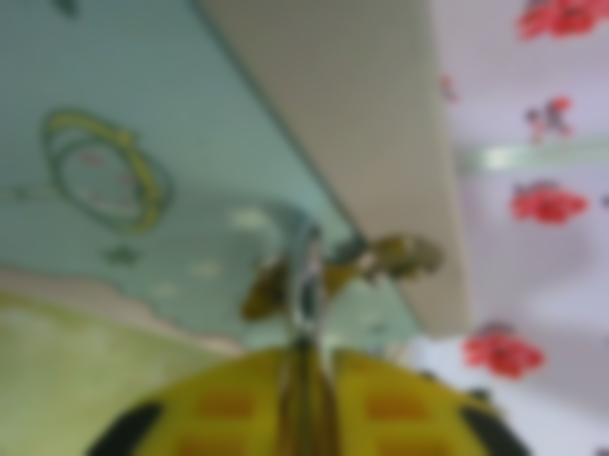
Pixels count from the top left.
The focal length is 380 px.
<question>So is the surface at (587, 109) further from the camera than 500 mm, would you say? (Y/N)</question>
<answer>Y</answer>
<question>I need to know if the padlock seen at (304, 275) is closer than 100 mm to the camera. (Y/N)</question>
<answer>Y</answer>
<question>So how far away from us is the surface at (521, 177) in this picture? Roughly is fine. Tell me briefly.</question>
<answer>About 700 mm from the camera.</answer>
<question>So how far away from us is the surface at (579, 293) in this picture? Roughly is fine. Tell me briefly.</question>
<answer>Depth: 591 mm.</answer>
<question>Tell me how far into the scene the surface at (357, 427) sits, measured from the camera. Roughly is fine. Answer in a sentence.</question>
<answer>I'd estimate 58 mm.</answer>
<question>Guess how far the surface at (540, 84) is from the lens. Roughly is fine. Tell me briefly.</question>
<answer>568 mm, roughly.</answer>
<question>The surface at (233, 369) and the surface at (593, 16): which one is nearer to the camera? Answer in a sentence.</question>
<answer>The surface at (233, 369) is closest.</answer>
